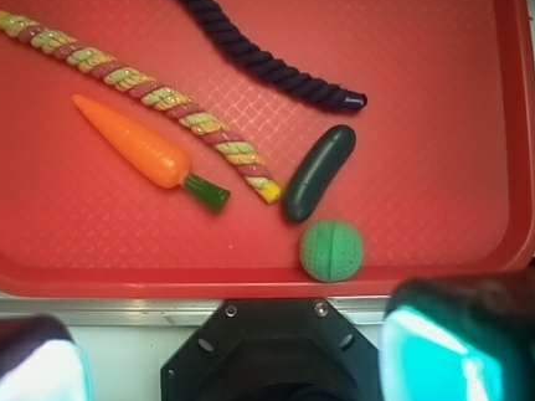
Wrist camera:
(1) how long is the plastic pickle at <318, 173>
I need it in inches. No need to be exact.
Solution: About 3 inches.
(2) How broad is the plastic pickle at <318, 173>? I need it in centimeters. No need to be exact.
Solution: Looks like 2 centimeters.
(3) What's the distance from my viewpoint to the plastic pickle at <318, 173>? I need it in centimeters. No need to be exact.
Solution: It's 26 centimeters away.
